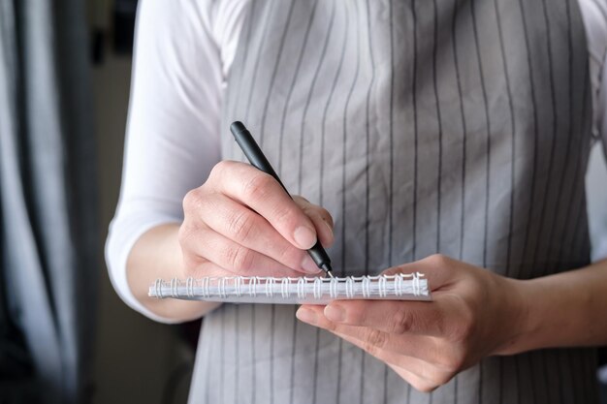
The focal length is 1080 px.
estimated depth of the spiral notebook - 641 mm.
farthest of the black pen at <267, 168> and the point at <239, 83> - The point at <239, 83>.
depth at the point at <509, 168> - 827 mm.
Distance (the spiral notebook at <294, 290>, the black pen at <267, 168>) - 119 mm.
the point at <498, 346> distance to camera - 776 mm.
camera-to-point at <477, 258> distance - 841 mm.
